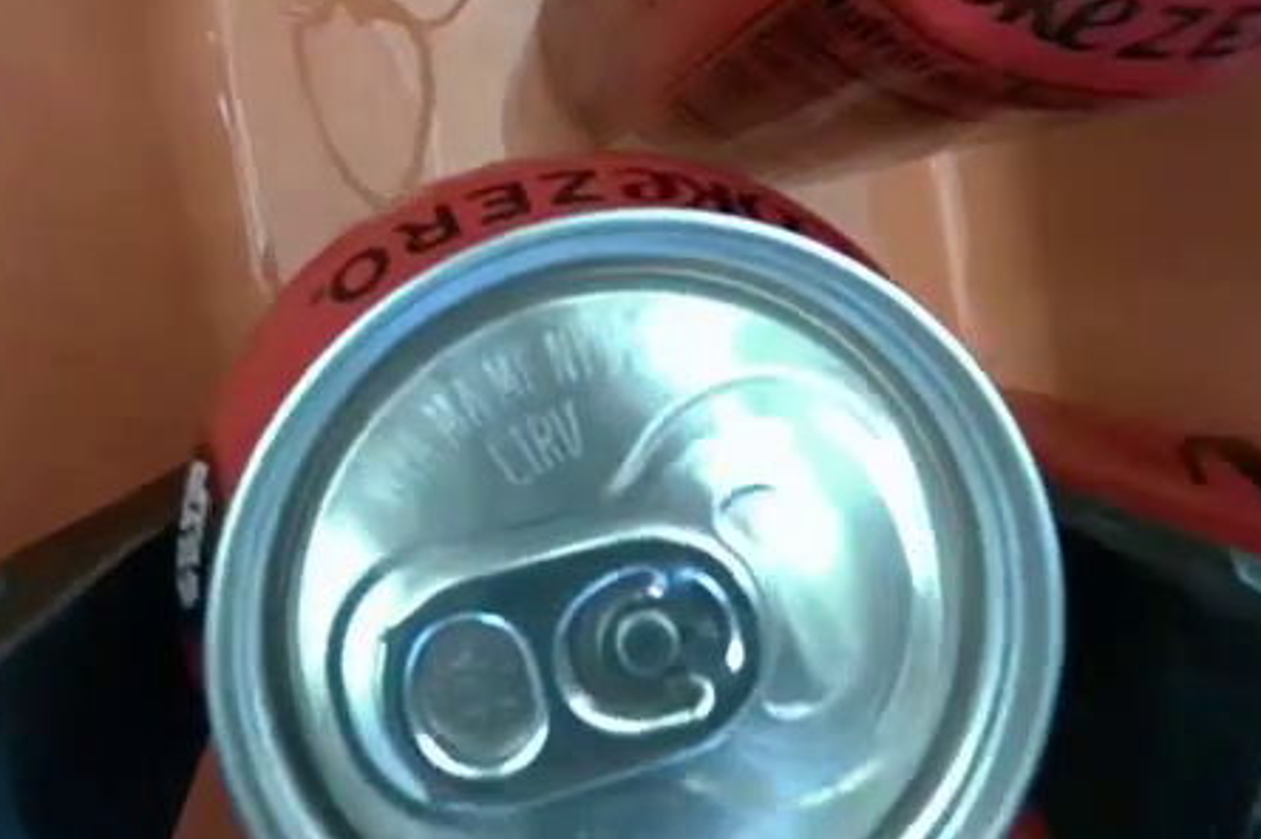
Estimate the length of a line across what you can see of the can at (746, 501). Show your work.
Physical size ~ 6.1 cm
Opposite edges: (230, 501), (1044, 501)
Size in the image = 1044 - 230 = 814 px
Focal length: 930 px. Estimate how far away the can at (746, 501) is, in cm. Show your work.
Distance = focal length * physical size / size in the image = 930 * 6.1 / 814 = 7.0 cm
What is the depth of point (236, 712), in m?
0.066
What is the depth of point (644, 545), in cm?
6.7
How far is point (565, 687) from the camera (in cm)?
6.8
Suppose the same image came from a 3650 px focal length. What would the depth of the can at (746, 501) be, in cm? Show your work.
Distance = focal length * physical size / size in the image = 3650 * 6.1 / 814 = 27.4 cm
